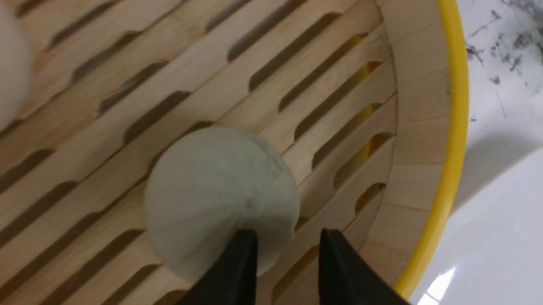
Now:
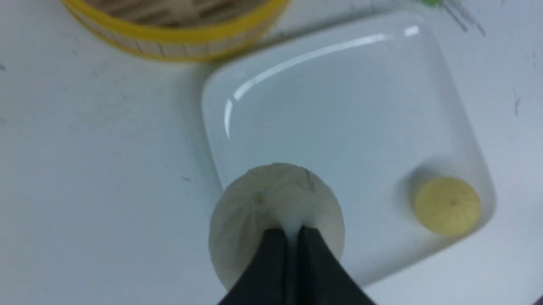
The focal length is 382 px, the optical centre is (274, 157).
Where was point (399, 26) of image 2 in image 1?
out of view
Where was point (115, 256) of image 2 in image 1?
out of view
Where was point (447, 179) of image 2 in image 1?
out of view
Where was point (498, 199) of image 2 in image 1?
out of view
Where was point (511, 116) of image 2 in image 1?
out of view
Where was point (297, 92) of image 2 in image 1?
out of view
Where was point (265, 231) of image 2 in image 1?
on the gripper
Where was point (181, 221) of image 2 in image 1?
out of view
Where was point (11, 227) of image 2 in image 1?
out of view
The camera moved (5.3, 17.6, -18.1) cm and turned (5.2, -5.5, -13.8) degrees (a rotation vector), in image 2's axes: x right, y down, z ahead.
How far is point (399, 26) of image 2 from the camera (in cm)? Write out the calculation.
Match in image 1: out of view, so can't triangulate
Depth ≈ 38.8 cm
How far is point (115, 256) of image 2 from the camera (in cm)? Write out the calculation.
Match in image 1: out of view, so can't triangulate
Depth ≈ 32.0 cm
